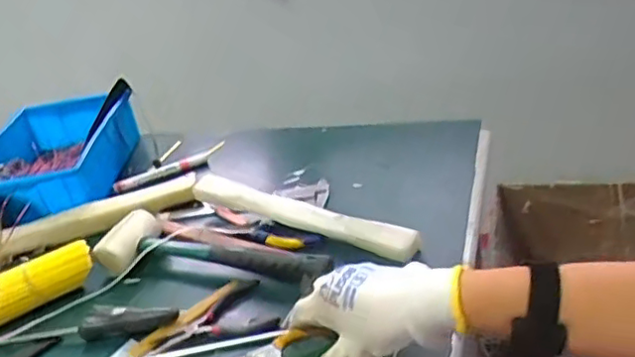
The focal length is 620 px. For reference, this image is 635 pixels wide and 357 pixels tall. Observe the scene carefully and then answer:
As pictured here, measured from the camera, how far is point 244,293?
65.8cm

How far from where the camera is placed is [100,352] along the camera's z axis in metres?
0.614

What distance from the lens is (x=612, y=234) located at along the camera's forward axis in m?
1.366

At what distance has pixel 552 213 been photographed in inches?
53.03

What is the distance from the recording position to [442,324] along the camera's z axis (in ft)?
1.457

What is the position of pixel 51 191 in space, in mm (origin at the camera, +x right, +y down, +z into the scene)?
(-361, 18, 826)

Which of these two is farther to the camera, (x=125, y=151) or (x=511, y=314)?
(x=125, y=151)

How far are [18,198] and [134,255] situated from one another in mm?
224

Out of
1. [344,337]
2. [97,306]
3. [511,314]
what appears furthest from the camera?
[97,306]

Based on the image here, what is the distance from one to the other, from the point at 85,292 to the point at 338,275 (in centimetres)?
36.4

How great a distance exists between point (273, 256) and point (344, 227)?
0.091m

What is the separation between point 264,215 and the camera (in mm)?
745

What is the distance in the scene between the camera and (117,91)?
3.389 ft

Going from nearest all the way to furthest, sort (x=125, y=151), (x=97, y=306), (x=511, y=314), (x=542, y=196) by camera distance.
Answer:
(x=511, y=314) → (x=97, y=306) → (x=125, y=151) → (x=542, y=196)

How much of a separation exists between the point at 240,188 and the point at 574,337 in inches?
17.19

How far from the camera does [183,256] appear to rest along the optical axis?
0.707 meters

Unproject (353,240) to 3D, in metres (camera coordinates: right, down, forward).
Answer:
(0.039, 0.068, 0.679)

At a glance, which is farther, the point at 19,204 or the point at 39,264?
the point at 19,204

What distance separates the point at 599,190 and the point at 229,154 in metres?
0.781

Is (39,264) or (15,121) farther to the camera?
(15,121)

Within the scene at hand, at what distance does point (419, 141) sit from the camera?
3.084 ft

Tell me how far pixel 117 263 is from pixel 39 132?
50.3 centimetres

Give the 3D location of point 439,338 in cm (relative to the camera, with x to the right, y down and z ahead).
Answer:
(8.8, 11.6, 45.0)
